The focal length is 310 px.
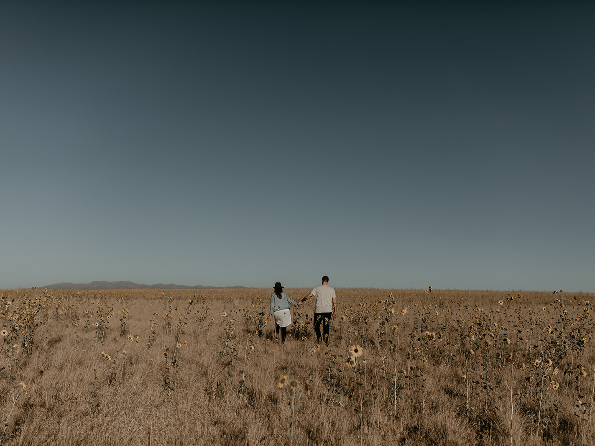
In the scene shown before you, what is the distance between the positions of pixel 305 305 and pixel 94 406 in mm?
17410

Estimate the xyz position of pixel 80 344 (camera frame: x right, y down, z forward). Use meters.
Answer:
(-6.24, 3.51, 8.59)

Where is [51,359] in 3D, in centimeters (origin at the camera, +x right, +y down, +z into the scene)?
(-565, 317, 684)

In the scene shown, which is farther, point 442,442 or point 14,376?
point 14,376

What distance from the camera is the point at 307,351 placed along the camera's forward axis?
8162 millimetres

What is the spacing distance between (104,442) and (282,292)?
597 centimetres

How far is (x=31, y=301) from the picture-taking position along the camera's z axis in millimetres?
11015

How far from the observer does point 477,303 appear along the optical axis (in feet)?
78.7

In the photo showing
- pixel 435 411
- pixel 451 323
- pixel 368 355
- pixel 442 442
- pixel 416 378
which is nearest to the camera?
pixel 442 442

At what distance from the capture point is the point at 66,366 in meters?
6.44

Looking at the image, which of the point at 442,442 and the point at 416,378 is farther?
the point at 416,378

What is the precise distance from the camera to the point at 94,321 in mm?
11740

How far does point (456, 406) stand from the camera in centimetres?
516

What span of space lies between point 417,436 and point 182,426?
315 cm

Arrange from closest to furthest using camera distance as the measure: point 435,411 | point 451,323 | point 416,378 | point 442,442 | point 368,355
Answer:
point 442,442 → point 435,411 → point 416,378 → point 368,355 → point 451,323

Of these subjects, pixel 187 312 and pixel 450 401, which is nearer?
pixel 450 401

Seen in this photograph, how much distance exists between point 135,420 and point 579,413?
6.51 m

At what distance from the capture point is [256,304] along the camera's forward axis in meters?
18.7

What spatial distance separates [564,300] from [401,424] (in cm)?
3243

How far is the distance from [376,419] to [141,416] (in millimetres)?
3344

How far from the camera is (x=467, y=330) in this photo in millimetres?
11264

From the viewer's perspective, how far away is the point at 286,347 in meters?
8.56

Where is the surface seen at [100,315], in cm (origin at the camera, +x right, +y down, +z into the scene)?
(-660, 314, 1002)
